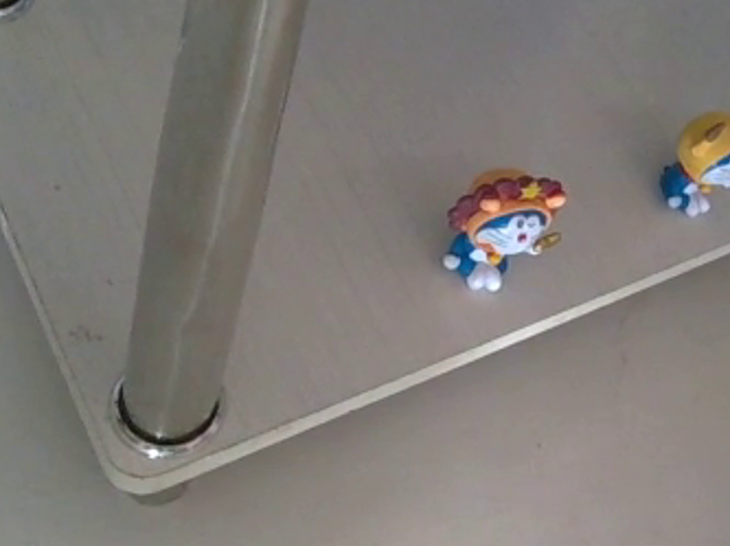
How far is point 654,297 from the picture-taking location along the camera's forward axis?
1.325ft

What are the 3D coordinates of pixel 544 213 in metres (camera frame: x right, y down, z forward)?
(0.059, -0.019, 0.276)

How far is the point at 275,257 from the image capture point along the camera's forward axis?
286 mm

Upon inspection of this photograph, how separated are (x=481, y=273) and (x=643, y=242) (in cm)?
8.0

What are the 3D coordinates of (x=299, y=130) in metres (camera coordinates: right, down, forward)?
(-0.022, -0.050, 0.314)

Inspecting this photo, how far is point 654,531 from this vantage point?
1.122 feet

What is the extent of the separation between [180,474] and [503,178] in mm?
132

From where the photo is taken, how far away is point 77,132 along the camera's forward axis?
0.290 meters

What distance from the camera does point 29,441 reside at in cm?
30.3

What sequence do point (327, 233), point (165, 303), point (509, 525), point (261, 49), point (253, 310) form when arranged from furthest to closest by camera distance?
point (509, 525)
point (327, 233)
point (253, 310)
point (165, 303)
point (261, 49)

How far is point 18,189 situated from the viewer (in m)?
0.275

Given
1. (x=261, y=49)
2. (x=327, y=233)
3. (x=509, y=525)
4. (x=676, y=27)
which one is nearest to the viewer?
(x=261, y=49)

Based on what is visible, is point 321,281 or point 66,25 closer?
point 321,281

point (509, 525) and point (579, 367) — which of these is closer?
point (509, 525)

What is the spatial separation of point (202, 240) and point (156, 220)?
1.1 centimetres

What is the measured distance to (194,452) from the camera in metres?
0.248

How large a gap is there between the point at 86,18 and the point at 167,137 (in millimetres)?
187

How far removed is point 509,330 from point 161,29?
162 mm

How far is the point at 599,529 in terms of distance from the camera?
0.337 meters

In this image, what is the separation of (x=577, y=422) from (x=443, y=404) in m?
0.061

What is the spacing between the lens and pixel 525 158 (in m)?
0.337

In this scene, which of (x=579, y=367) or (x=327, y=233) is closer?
(x=327, y=233)

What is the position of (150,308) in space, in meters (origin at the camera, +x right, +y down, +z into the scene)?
(-0.044, 0.008, 0.190)
